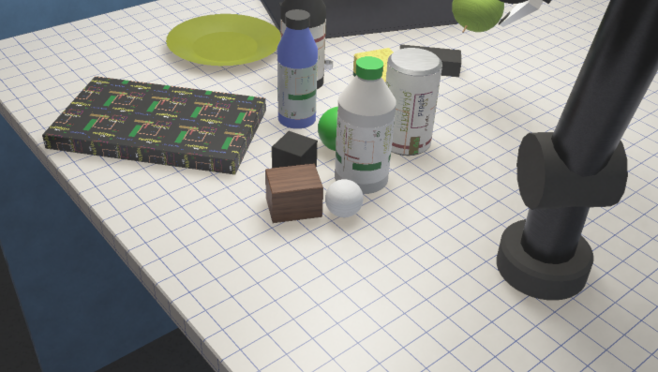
Depth-wise, of the block near [293, 193] and the plate near [223, 39], the nearer is the block.
In camera coordinates, point [358, 46] has a depth of 115.4 cm.
Relative to the camera, the ball near [344, 198] sits at a depth of 79.3 cm.
The block near [293, 193] and point [24, 155] are 76.2 cm apart.
The camera sees the bottle near [297, 72] at a depth of 90.9 cm.
Between point [92, 234] and point [400, 10], the lens is nearest to point [400, 10].
From the bottle near [297, 72] to the plate near [223, 39] it is 28.2 cm.
